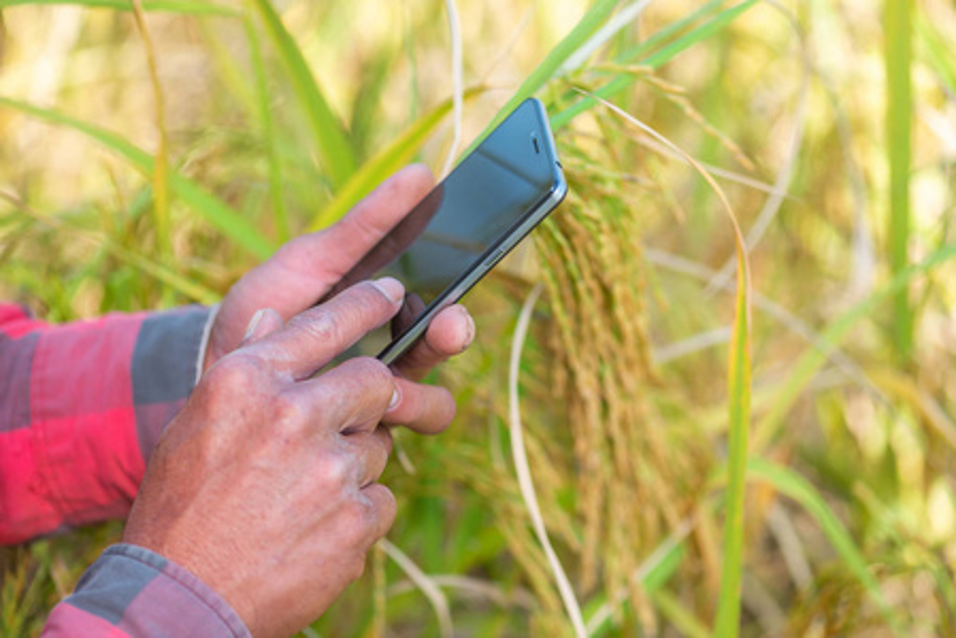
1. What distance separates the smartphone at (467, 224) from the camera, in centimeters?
About 60.6 cm
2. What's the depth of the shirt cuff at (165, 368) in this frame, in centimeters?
About 66.1 cm
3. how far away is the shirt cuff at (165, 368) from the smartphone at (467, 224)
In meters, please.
About 0.172 m
